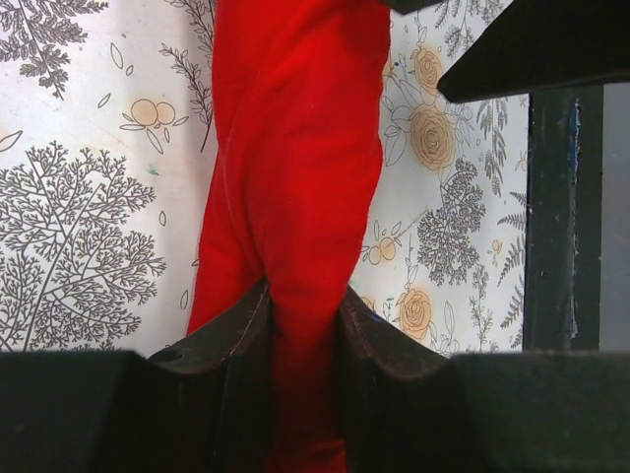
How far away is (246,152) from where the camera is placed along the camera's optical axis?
113mm

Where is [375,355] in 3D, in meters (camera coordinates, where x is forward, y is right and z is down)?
(0.076, 0.013, 0.023)

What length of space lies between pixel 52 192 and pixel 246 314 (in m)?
0.08

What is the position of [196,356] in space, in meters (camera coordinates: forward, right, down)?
(0.074, -0.021, 0.022)

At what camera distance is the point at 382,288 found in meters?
0.21

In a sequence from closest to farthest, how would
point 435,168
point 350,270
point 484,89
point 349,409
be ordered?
point 349,409 < point 350,270 < point 484,89 < point 435,168

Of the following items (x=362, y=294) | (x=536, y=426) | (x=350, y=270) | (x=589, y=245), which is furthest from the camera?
(x=589, y=245)

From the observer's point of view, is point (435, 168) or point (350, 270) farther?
point (435, 168)

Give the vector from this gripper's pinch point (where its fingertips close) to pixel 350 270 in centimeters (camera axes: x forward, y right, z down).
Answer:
(-3.5, 1.4, -0.9)

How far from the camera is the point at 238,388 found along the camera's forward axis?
0.07 meters

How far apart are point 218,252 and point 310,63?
0.230ft

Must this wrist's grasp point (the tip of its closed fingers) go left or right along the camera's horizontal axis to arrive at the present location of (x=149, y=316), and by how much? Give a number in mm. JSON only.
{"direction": "left", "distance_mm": 58}

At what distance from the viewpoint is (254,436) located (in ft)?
0.30

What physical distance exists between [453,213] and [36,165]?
0.22m

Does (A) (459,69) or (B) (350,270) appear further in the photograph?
(A) (459,69)

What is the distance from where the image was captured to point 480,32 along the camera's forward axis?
0.874 feet

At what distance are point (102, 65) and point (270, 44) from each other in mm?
74

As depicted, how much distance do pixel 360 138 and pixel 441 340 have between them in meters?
0.17

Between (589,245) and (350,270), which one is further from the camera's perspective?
(589,245)

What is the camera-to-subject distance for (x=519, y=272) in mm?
281

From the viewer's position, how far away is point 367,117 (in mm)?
111

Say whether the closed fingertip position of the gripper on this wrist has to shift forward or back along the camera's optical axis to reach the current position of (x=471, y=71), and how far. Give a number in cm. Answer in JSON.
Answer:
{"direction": "forward", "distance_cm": 2.0}

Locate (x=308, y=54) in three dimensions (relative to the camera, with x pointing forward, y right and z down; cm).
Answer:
(10.3, 0.0, -5.0)

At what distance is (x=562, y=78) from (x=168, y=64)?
15.7 centimetres

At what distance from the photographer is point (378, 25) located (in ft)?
0.36

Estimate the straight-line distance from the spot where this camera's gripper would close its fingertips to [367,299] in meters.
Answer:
0.06

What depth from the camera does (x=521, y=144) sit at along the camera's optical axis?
0.948 feet
